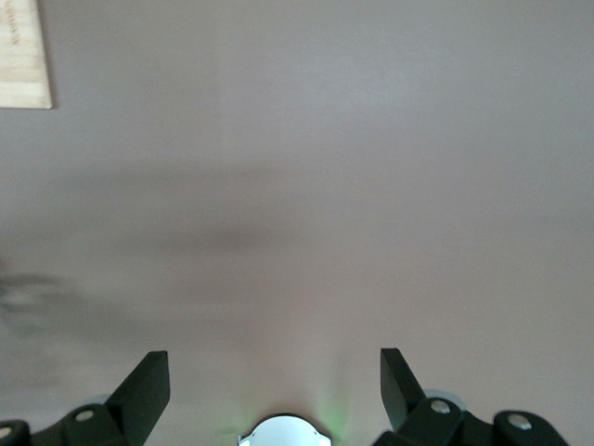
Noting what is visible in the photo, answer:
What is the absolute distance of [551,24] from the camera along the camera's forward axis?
20.89 inches

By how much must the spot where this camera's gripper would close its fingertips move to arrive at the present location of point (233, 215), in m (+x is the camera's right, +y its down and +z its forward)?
(-0.100, -0.076, 0.442)

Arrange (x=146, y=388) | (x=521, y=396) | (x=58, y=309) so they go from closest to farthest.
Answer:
1. (x=146, y=388)
2. (x=58, y=309)
3. (x=521, y=396)

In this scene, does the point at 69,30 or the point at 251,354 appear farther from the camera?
the point at 251,354

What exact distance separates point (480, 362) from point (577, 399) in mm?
227

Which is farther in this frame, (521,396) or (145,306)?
(521,396)

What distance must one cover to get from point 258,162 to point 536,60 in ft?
1.497

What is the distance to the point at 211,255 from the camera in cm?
62.4

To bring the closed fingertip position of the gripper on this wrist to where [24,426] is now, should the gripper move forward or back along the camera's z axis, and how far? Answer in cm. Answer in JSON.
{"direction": "back", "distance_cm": 6.4}

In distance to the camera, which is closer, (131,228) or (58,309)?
(131,228)

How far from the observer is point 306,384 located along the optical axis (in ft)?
2.298

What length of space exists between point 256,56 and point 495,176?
42.9 centimetres

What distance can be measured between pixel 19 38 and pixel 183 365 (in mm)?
596

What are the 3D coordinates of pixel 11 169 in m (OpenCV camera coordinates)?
(-0.468, -0.089, 0.579)

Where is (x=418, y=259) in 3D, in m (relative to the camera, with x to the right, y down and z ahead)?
(0.209, 0.062, 0.632)

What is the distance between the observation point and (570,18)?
0.528 meters

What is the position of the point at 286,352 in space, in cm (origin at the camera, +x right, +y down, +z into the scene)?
(-2.5, 24.3, 68.0)

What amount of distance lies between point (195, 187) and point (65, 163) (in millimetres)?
212

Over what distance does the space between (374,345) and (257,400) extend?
257 millimetres

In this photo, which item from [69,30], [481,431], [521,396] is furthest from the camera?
[521,396]

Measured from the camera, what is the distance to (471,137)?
575 mm

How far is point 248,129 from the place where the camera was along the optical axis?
1.862 ft

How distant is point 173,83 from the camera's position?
54.7 centimetres

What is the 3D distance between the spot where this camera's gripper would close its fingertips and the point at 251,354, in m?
0.555

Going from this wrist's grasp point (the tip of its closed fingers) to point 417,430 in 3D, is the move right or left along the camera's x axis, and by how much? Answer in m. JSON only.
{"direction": "right", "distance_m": 0.042}

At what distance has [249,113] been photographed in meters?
0.561

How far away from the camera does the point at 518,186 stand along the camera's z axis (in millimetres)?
598
